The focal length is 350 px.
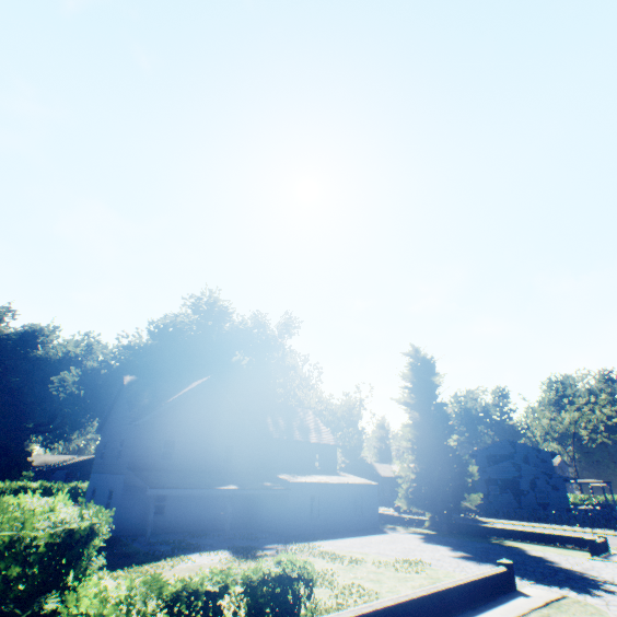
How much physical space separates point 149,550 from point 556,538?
2590cm

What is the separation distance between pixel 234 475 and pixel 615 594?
862 inches

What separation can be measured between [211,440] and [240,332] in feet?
85.9

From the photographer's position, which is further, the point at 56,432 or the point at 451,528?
the point at 56,432

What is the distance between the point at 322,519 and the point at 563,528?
24.1 m

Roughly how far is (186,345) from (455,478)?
111 feet

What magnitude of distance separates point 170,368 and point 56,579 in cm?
3580

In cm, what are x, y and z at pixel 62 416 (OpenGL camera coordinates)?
(-4544, -2039, -6288)

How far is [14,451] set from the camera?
180 feet

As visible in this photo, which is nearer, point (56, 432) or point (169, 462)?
point (169, 462)

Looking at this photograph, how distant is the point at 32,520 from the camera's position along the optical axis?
629 cm

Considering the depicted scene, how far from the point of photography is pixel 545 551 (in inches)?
832

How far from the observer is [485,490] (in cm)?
4442

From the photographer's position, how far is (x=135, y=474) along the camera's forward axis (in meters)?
21.3

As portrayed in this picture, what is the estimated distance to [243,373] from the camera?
39.0 metres

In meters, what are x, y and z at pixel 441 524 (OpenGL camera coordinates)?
(10.96, -18.09, -28.33)

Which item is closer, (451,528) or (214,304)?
(451,528)

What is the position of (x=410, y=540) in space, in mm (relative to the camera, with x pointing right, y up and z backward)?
(6944, -16011, -23236)

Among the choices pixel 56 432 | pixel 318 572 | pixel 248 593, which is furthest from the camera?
pixel 56 432

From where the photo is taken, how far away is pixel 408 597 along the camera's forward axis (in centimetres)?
933

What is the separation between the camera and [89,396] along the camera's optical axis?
140 ft

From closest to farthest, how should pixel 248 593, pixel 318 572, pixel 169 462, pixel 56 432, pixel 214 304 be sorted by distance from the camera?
pixel 248 593
pixel 318 572
pixel 169 462
pixel 214 304
pixel 56 432

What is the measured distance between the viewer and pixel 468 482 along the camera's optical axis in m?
27.8
